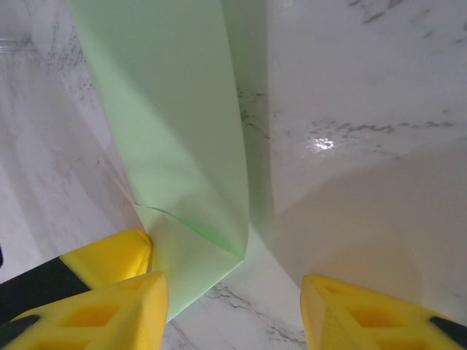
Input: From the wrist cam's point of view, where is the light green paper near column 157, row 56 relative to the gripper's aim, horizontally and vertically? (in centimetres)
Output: In the wrist camera view, aligning the jaws with the light green paper takes a move of 3.0cm left and 6.8cm up.
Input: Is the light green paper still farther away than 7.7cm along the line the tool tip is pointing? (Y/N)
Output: N
